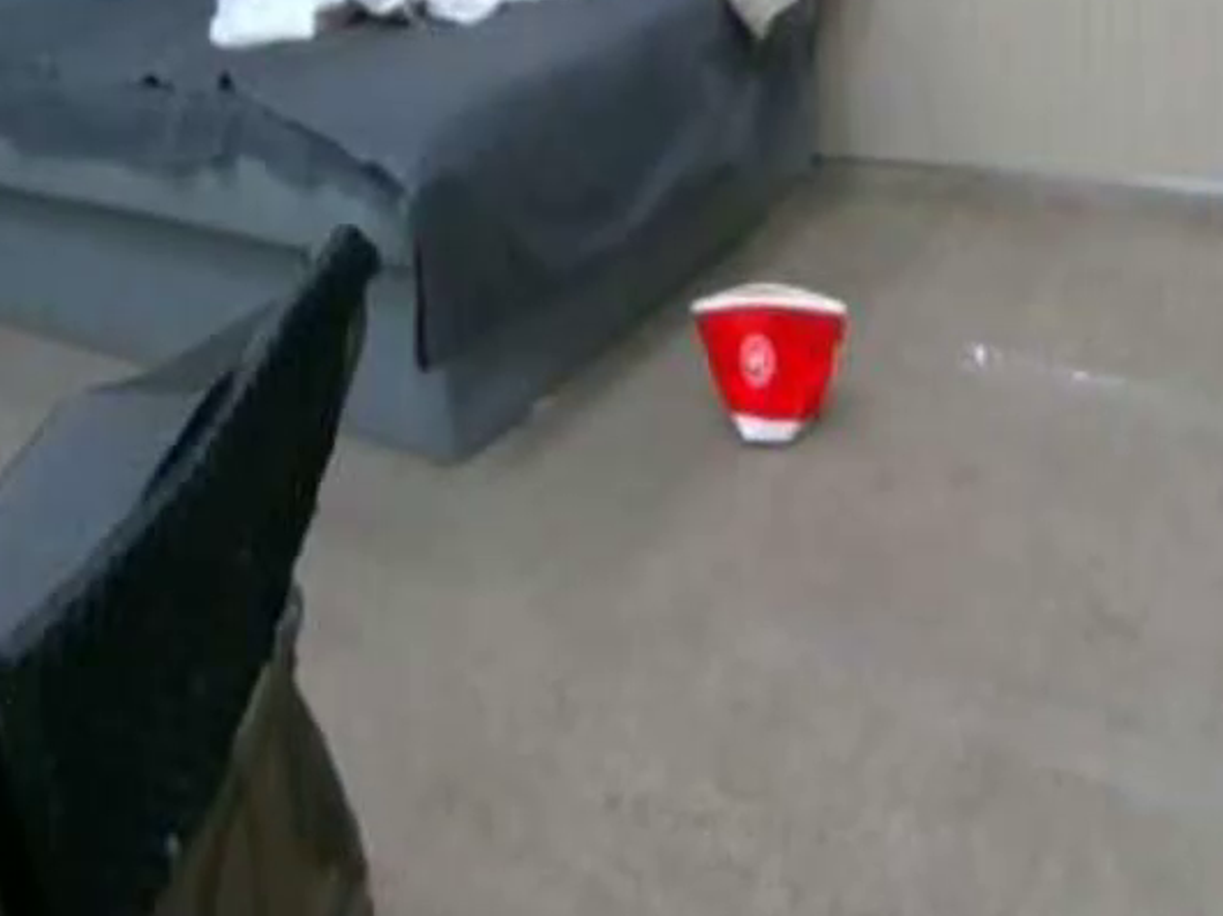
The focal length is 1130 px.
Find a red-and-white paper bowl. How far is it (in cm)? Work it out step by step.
Pixel: (767, 335)
Endpoints: (716, 380), (841, 338)
Span in pixels = √((841 − 716)² + (380 − 338)²) = 132 px
True span ≈ 12.4 cm
Distance = focal length × true span ÷ span in pixels = 1130 × 12.4 ÷ 132 = 106.2 cm
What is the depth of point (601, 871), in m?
0.71
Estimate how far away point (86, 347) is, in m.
1.49
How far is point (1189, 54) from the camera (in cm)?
137.1
